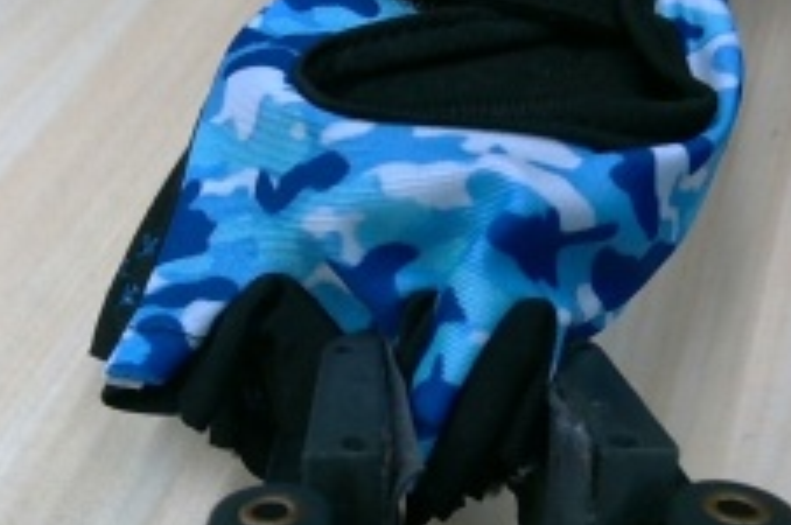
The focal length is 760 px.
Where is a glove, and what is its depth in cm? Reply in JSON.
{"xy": [474, 99], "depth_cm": 9.3}
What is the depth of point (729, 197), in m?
0.151
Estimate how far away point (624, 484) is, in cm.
7.3
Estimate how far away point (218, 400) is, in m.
0.094
